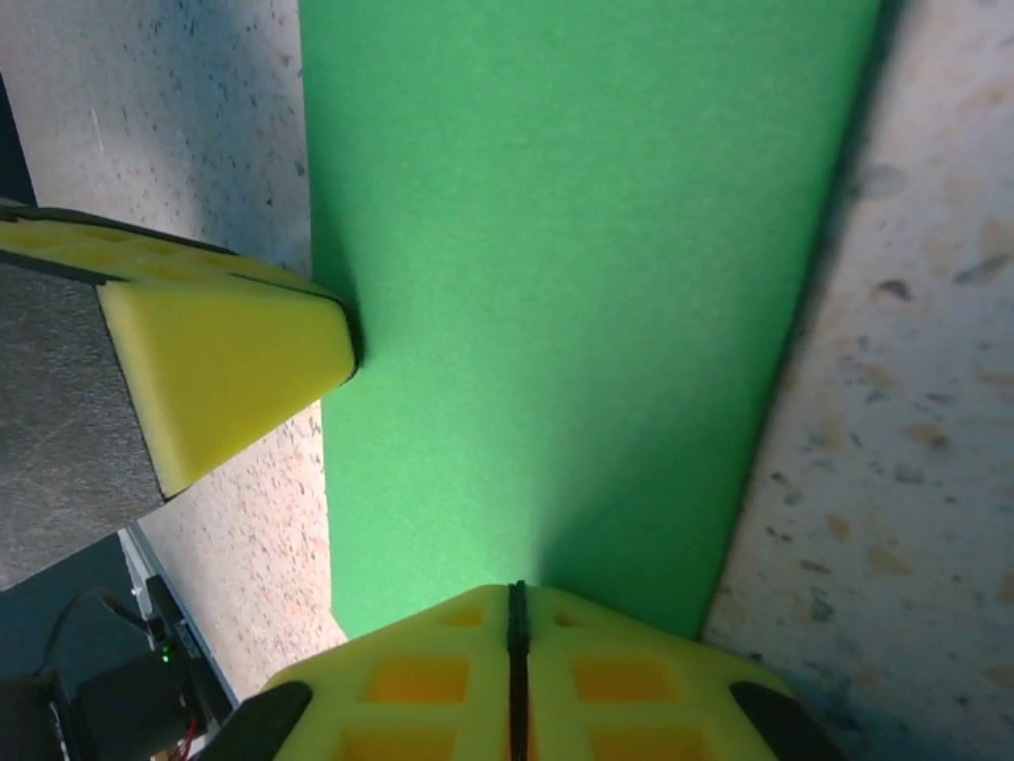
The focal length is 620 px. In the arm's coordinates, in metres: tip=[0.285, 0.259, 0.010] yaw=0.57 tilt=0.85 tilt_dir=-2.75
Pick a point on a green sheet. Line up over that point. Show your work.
Green sheet: pixel (567, 197)
Going straight down, the gripper lands at: (537, 605)
Offset right in the picture ≈ 0.006 m
Offset up in the picture ≈ 0.060 m
Picture right, in the arm's axes = (cos(yaw), sin(yaw)) = (cos(0.57), sin(0.57)) = (0.842, 0.540)
Picture up, in the arm's axes = (-sin(yaw), cos(yaw)) = (-0.540, 0.842)
Move = offset right × picture right + offset up × picture up = 0.006 × (0.842, 0.540) + 0.060 × (-0.540, 0.842) = (-0.027, 0.054) m
Target = tip + move = (0.285, 0.259) + (-0.027, 0.054) = (0.258, 0.313) m
Distance to move = √((-0.027)² + 0.054²) = 0.060 m
Already lined up (within 0.02 m)? 0.060 ≥ 0.02, so no
